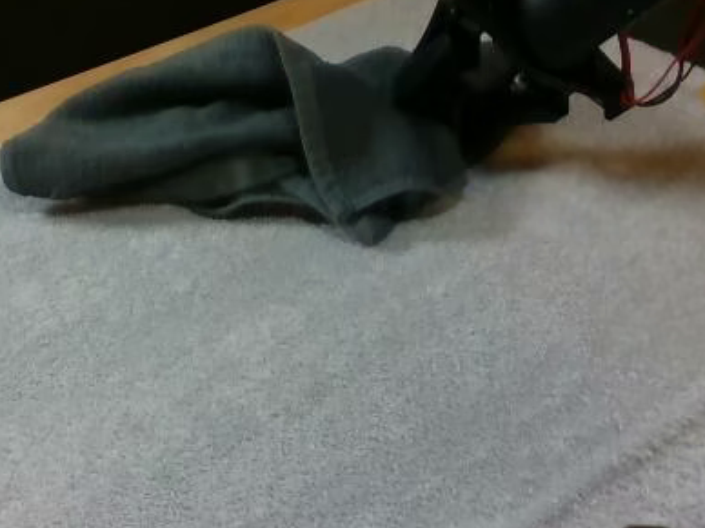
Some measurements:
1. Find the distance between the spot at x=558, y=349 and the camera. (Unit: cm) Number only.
54.6
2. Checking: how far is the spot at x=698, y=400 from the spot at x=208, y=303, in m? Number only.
0.247
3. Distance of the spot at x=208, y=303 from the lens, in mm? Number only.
582
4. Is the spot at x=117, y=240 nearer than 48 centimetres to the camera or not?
no
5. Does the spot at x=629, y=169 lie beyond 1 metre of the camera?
no
